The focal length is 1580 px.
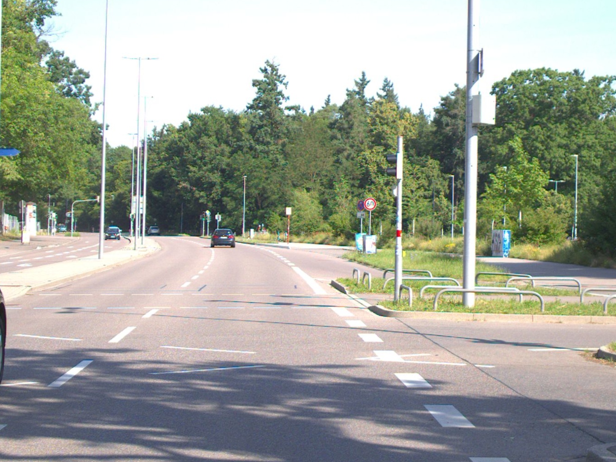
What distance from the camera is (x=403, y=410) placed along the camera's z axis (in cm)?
1308

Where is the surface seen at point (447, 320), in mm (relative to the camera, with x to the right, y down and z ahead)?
(2245, 1436, 25387)

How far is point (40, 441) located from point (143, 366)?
593 cm

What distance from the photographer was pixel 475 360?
59.0ft

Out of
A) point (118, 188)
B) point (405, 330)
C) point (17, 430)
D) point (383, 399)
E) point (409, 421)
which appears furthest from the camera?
point (118, 188)

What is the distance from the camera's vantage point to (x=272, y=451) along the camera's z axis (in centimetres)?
1074

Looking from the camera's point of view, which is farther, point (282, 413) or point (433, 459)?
point (282, 413)

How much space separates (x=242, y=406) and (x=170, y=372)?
126 inches

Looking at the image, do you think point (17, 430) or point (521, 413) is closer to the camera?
point (17, 430)

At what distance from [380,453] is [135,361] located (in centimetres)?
729

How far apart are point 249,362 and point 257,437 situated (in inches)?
247

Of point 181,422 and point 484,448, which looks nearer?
point 484,448

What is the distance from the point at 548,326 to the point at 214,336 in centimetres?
604

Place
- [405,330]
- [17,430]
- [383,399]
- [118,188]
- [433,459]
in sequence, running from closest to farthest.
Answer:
[433,459] < [17,430] < [383,399] < [405,330] < [118,188]

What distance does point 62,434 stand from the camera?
11.3 meters

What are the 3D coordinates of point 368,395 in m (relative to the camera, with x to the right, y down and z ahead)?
(0.54, 1.48, 14.27)

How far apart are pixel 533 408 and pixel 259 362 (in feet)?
15.8

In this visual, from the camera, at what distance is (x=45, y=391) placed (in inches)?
559

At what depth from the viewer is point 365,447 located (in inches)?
432

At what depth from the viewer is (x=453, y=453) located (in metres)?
10.7

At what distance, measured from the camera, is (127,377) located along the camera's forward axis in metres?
15.7

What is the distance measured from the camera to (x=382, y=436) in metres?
11.6

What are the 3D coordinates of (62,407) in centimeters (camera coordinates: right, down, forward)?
(-204, 146, 1307)
